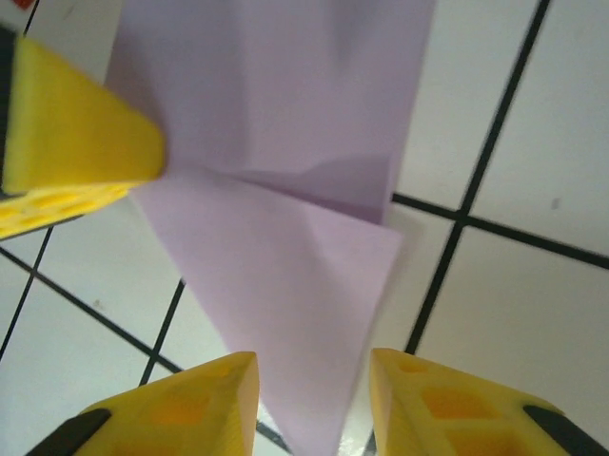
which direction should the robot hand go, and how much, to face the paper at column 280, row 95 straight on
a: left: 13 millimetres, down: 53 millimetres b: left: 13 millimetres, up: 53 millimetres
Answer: b: left: 13 millimetres, up: 53 millimetres
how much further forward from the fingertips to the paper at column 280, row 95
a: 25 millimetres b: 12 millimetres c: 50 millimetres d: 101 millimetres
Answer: d: 101 millimetres
